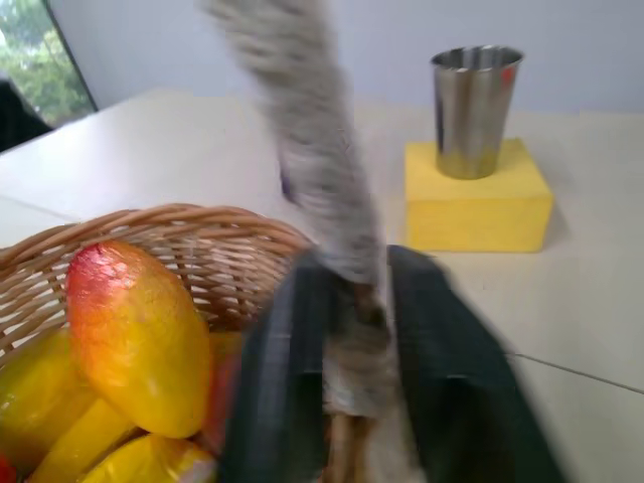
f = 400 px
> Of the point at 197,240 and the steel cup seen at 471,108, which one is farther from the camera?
the steel cup seen at 471,108
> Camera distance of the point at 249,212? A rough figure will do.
approx. 8 inches
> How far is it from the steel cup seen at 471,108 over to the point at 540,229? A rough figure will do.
approx. 4 inches
